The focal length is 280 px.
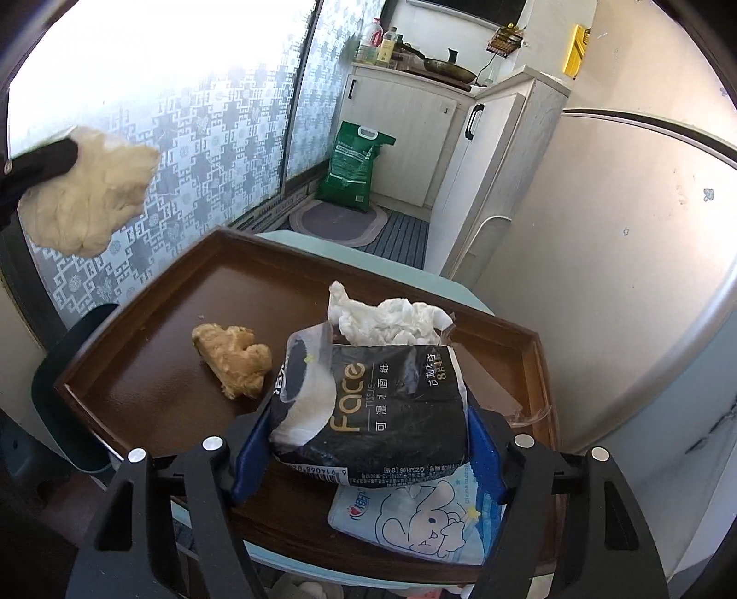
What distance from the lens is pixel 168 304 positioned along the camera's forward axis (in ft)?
0.503

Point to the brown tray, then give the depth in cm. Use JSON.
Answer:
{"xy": [152, 364], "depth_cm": 12.2}

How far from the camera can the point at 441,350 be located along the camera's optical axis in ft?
0.367

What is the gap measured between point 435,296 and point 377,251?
916mm

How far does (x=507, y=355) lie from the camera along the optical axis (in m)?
0.194

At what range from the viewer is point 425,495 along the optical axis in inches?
3.89

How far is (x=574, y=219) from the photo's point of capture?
24.1 cm

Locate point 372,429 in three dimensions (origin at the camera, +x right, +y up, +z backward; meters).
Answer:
(0.002, -0.040, -0.090)

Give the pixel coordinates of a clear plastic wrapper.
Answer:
(488, 388)

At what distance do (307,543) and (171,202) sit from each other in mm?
657

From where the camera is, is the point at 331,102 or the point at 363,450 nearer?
the point at 363,450

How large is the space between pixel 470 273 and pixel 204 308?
0.521m

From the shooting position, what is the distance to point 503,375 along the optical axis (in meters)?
0.179

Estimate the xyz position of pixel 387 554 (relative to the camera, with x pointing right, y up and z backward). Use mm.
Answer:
(7, -94, -80)

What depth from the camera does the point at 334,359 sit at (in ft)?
0.362

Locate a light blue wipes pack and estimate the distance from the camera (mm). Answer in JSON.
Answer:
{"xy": [415, 521], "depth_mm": 89}

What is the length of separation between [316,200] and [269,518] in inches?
53.79

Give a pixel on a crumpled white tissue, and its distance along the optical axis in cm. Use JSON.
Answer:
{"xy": [387, 314], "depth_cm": 16.6}

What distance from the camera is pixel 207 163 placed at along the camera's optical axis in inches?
21.07

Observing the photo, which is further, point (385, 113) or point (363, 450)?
point (385, 113)

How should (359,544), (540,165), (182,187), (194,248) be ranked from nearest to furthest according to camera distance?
(359,544), (194,248), (540,165), (182,187)
